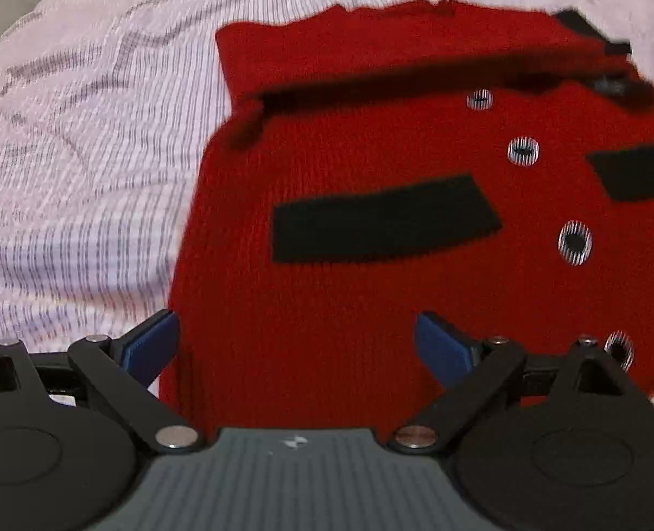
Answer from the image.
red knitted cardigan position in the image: (353, 294)
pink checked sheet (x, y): (43, 142)
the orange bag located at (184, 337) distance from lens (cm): no orange bag visible
